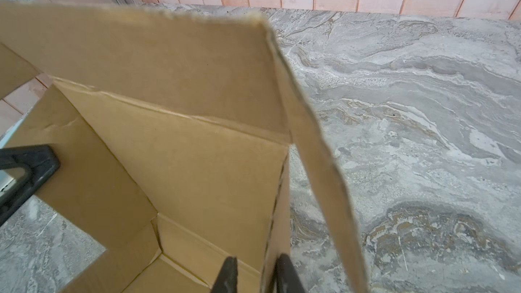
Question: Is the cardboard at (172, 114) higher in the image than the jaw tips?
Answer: Yes.

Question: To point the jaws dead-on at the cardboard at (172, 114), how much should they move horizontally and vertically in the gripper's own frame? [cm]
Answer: Move 3.9 cm to the left and 4.6 cm up.

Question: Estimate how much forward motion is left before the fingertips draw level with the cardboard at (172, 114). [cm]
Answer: Around 3.7 cm forward.

